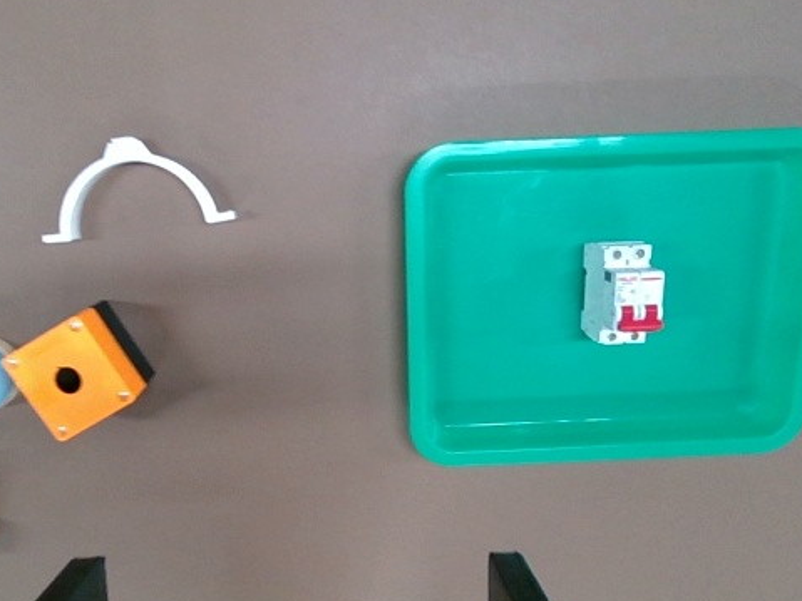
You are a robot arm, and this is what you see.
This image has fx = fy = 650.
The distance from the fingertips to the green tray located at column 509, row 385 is 42.0 centimetres.
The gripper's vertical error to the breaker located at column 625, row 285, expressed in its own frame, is 5.7 centimetres up.
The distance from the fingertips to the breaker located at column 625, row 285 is 38.3 centimetres.
